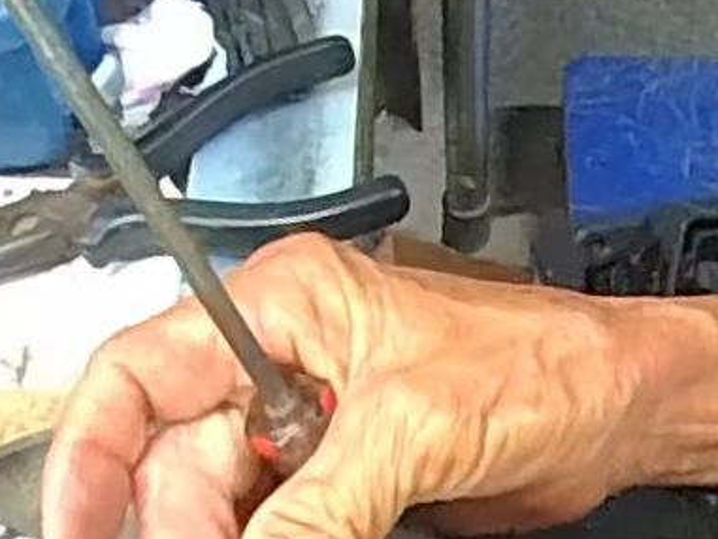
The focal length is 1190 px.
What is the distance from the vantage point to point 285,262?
241 mm

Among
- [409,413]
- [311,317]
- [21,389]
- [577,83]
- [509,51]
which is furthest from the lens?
[509,51]

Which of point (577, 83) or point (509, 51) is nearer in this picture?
point (577, 83)

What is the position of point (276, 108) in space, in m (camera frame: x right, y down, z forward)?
(-0.027, -0.052, 0.387)

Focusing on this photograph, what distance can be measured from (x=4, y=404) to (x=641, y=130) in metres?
0.880

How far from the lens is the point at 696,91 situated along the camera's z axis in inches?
44.83

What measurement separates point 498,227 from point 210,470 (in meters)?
0.891

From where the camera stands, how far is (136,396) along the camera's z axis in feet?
0.753

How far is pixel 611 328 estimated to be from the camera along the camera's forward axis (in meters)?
0.239

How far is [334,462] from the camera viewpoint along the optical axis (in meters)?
0.224

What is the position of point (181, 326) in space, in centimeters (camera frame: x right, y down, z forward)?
(-3.4, 1.1, 23.3)

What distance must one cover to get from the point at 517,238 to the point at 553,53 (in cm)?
33.7

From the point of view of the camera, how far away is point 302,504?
22.2 centimetres

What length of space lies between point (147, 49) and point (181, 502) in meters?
0.203

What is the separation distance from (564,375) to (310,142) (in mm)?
168

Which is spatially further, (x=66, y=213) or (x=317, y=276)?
(x=66, y=213)

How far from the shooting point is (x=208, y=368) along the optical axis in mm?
233

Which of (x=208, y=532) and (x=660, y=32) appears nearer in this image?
(x=208, y=532)

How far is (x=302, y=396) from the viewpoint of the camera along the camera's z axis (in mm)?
236

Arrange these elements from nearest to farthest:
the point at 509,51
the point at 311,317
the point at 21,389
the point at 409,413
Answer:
1. the point at 409,413
2. the point at 311,317
3. the point at 21,389
4. the point at 509,51

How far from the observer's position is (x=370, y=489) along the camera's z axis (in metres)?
0.219

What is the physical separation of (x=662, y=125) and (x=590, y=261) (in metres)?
0.859

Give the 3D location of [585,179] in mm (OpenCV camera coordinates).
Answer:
(205, -81, 1071)
